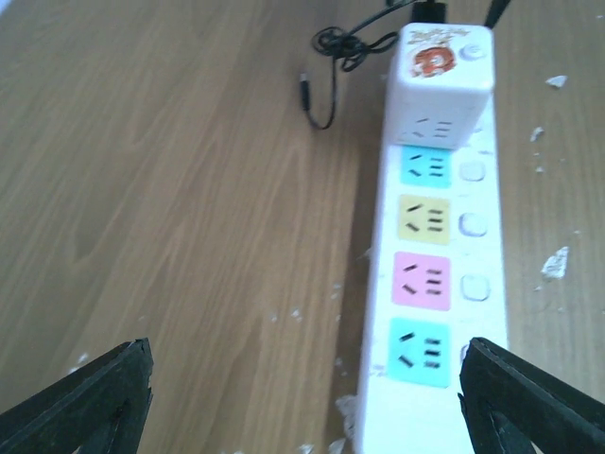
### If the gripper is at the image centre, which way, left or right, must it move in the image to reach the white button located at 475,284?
Right.

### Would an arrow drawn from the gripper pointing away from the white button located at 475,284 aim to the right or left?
Left.

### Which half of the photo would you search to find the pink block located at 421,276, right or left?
Right.

